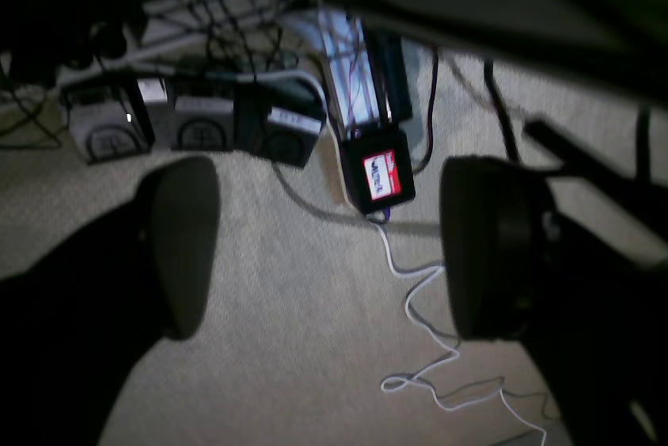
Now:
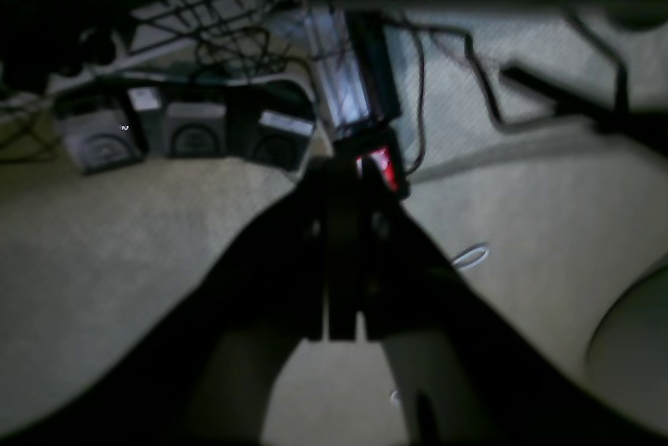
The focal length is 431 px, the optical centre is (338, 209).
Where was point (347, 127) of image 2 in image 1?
[356, 128]
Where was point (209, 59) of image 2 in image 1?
[220, 54]
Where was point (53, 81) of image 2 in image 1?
[61, 74]
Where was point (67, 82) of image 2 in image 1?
[76, 75]
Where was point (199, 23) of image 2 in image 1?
[211, 18]
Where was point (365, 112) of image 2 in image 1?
[375, 113]
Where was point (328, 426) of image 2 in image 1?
[320, 411]
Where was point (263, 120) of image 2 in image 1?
[272, 116]
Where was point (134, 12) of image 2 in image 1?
[145, 5]
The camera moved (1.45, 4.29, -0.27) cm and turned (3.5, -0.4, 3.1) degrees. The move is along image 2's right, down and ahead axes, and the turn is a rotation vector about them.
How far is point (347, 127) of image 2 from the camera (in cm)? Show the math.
Match in image 1: (356, 128)
Lens distortion: small
Corrected for the turn = (356, 128) rotated by (-3.5, 0.4, -3.1) degrees = (355, 154)
Shift in y = 154 - 127 = 27 px
Pixels from centre = 154 - 209 = -55 px
Depth = (focal length * move down - pixels from centre * move ahead) / shift = (431 * 4.29 - (-55) * (-0.27)) / 27 = (1848.99 - 14.85) / 27 = 1834.14 / 27 = 67.9 cm
